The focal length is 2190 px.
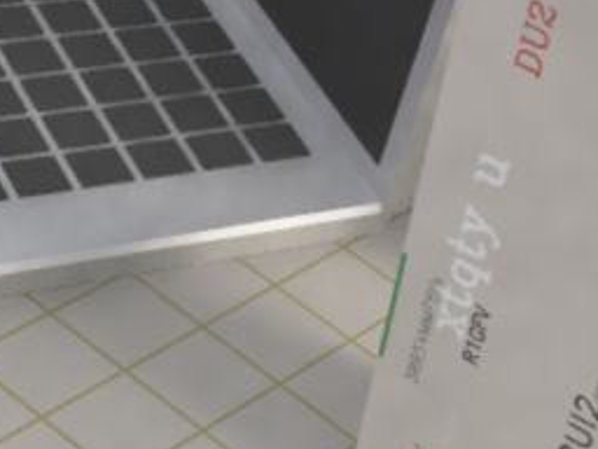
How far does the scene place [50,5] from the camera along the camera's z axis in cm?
71.1

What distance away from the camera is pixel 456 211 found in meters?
0.505

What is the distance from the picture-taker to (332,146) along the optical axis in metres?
0.678

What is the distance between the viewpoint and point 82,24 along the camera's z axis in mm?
706

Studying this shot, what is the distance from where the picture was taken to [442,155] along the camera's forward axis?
0.500 metres

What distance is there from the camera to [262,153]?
26.28 inches

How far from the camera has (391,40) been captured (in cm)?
64.7

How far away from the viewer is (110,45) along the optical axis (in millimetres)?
699
